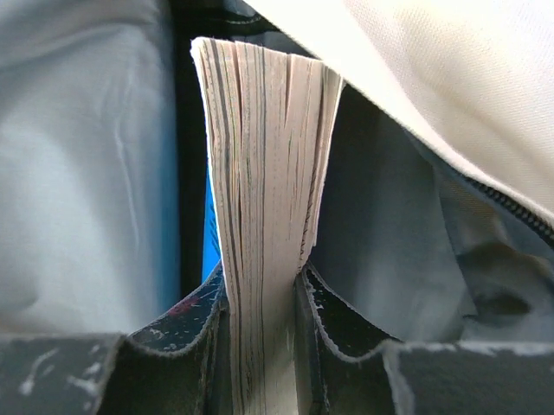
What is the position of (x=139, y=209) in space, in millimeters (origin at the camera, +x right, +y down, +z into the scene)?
(-74, 1, 202)

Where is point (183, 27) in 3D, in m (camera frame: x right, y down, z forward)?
(-0.050, -0.097, 0.201)

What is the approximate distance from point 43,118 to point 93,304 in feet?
0.357

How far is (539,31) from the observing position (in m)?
0.126

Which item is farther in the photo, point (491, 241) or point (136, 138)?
point (136, 138)

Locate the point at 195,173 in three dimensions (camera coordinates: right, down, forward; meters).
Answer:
(-0.043, -0.018, 0.198)

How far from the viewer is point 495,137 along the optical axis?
143mm

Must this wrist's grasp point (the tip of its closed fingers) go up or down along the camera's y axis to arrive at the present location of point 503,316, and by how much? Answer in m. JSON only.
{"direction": "down", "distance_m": 0.024}

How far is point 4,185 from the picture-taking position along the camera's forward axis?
216mm

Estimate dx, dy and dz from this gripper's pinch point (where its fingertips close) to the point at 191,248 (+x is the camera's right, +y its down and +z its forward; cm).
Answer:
(-4.3, 0.1, 5.5)

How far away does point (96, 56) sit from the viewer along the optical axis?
0.202 metres

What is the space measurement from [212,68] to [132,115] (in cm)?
13.1

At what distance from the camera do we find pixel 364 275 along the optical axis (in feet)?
0.607

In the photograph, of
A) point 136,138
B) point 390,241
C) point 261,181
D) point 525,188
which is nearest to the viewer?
point 261,181

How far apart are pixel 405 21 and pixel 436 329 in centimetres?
13.3

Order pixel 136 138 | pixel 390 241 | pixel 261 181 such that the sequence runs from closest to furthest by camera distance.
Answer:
pixel 261 181 → pixel 390 241 → pixel 136 138

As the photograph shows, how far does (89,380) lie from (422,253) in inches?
6.46

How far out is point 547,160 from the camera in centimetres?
13.3

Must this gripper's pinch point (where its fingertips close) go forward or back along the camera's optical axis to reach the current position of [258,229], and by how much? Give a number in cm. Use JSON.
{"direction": "back", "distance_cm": 4.4}

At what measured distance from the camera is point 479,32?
0.135 meters

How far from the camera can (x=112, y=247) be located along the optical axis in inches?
8.11

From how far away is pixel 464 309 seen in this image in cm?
16.6

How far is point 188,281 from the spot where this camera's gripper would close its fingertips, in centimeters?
7.5

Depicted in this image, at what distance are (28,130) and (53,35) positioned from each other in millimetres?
54

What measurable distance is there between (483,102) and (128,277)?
191mm

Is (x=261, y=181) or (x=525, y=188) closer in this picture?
(x=261, y=181)

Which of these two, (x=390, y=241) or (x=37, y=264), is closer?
(x=390, y=241)
